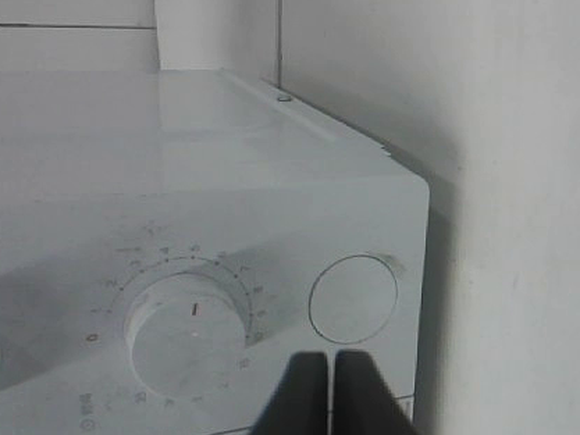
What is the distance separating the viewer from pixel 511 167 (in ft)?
0.77

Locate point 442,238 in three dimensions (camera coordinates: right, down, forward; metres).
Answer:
(0.063, 0.009, 0.283)

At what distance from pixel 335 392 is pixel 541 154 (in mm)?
146

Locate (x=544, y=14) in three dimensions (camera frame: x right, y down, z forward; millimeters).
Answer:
(78, -63, 212)

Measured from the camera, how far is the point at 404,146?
1.026 ft

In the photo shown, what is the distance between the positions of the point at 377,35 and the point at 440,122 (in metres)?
0.08

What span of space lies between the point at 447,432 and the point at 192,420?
109mm

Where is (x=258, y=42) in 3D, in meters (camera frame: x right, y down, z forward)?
(-0.024, -0.133, 0.532)

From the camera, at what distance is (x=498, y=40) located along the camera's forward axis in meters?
0.24

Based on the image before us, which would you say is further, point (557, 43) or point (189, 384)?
point (189, 384)

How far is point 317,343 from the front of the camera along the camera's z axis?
25.9 centimetres

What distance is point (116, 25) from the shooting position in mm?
981

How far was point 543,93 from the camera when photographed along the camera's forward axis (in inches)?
8.46

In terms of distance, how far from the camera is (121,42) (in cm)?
98.8

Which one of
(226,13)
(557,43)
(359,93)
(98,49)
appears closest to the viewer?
(557,43)

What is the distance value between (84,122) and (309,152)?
109mm

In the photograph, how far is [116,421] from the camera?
0.24 m

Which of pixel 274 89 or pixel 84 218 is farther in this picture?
pixel 274 89

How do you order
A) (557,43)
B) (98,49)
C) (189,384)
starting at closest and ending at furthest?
1. (557,43)
2. (189,384)
3. (98,49)

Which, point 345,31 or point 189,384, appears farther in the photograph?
point 345,31

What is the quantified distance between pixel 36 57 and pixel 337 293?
828 millimetres

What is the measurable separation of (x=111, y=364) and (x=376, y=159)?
12.5 cm

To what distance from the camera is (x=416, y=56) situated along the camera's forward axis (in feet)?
0.97
